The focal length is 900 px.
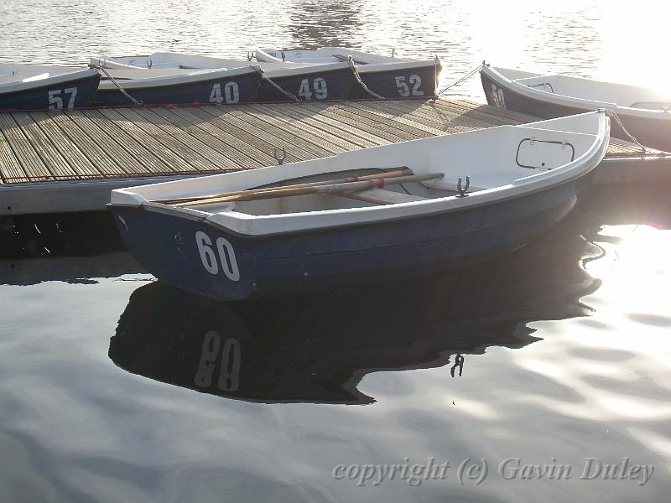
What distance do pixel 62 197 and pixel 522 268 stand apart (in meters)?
3.69

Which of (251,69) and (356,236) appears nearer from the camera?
(356,236)

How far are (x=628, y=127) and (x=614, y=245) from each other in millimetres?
2738

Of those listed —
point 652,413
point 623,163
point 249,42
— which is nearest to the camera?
point 652,413

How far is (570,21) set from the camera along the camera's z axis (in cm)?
3391

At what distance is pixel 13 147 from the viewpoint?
8445 millimetres

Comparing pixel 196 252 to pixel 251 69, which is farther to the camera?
pixel 251 69

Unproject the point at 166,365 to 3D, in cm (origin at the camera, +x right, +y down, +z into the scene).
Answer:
(-98, 66, 521)

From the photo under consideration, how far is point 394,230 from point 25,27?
2548 centimetres

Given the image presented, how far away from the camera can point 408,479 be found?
13.1 ft

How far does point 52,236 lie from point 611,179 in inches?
208

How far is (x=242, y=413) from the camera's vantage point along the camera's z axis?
462 cm

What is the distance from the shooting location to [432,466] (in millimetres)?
4105

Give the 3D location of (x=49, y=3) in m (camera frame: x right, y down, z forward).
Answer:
(-11.64, -10.10, 36.59)

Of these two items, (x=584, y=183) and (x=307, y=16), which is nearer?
(x=584, y=183)

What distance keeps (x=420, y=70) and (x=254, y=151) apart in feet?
15.9

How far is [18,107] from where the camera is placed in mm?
10430

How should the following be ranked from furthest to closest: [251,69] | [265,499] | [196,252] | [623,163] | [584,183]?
[251,69]
[623,163]
[584,183]
[196,252]
[265,499]

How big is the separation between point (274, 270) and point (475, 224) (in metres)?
1.60

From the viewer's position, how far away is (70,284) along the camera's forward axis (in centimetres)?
660

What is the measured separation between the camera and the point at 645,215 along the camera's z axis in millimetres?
8680

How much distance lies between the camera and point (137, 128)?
31.9 ft

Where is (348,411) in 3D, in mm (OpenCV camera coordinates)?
(67, 823, 4625)
